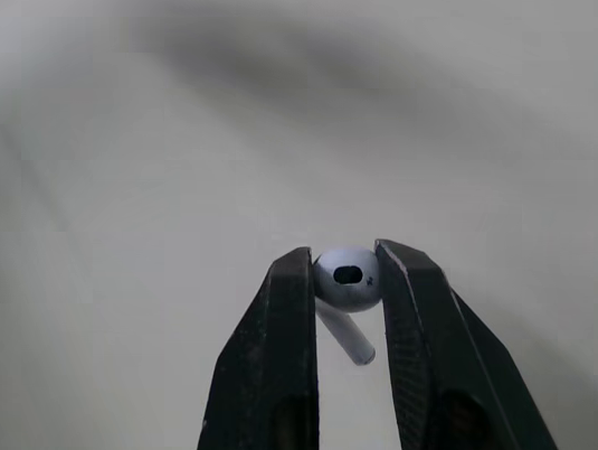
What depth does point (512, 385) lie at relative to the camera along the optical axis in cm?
6.2

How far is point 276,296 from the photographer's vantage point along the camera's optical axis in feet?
0.25

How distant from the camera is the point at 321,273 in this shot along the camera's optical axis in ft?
0.31

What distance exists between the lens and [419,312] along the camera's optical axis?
0.07m

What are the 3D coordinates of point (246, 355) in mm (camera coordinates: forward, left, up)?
(68, 8, -20)

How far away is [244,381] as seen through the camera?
0.210 ft

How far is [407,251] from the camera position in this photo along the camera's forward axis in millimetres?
90

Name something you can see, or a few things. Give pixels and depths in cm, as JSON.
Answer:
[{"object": "bud", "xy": [347, 274], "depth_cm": 9.6}]

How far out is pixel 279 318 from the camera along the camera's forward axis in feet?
0.23

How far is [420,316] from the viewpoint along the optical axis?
0.228 feet

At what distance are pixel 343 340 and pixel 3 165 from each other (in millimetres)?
304

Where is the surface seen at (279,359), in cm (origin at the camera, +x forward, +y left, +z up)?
(6.5, 0.3, -2.0)
